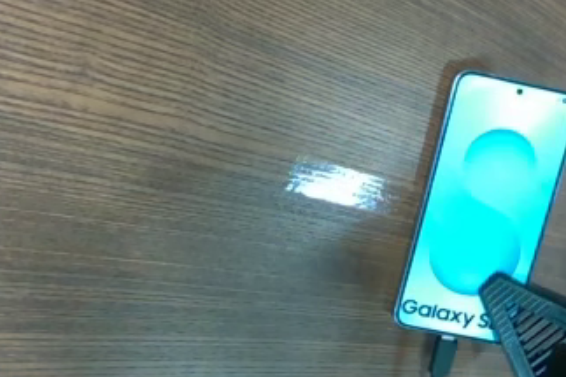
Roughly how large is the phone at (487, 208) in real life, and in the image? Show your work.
Actual span ≈ 14.7 cm
Endpoints: (454, 336), (520, 83)
Apparent span = √((520 − 454)² + (336 − 83)²) = 261 px
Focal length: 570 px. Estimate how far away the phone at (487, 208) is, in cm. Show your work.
Depth = focal length × actual span / apparent span = 570 × 14.7 / 261 = 32.1 cm
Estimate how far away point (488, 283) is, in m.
0.314
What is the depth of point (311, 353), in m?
0.300
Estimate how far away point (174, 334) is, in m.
0.254
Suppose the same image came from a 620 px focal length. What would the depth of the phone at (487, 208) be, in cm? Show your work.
Depth = focal length × actual span / apparent span = 620 × 14.7 / 261 = 34.9 cm
